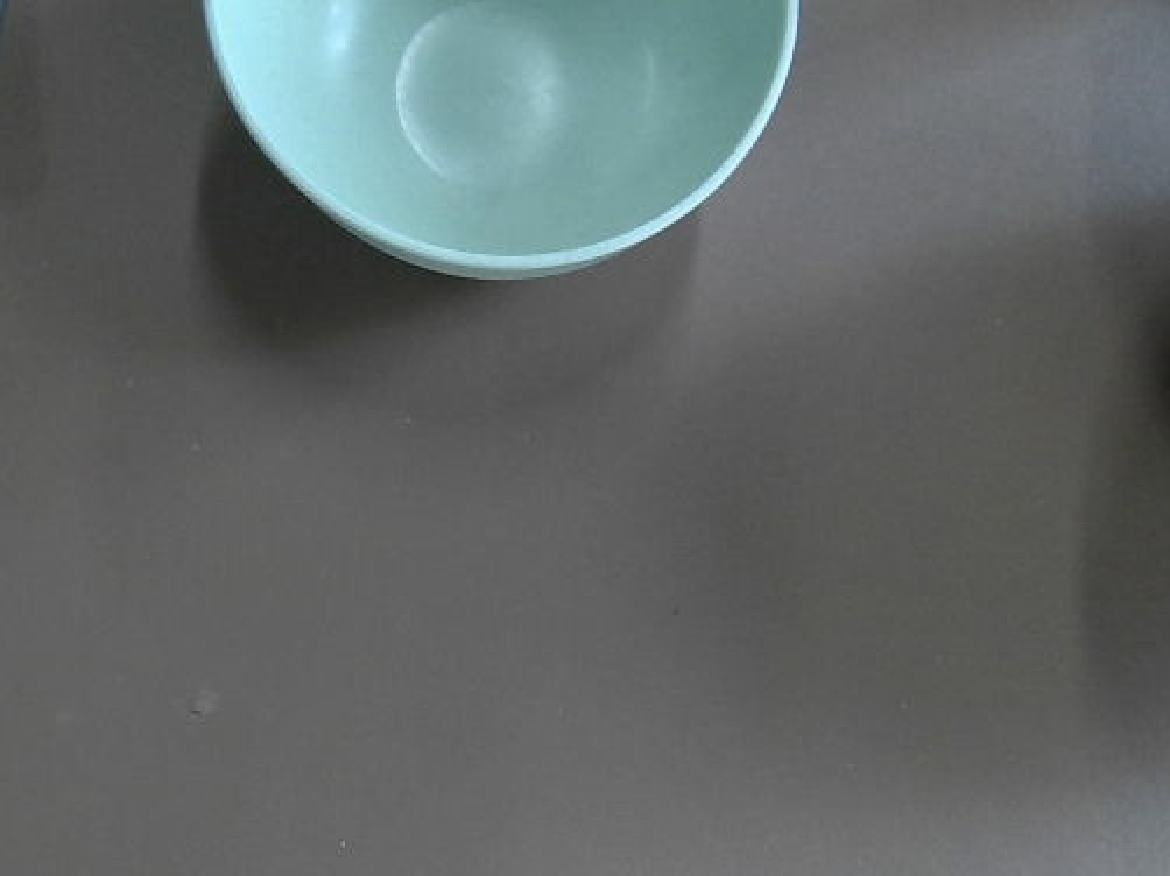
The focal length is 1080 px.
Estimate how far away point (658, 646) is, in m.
0.28
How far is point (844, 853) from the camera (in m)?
0.28
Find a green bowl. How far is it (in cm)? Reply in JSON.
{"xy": [495, 108], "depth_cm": 29.0}
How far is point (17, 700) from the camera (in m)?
0.27
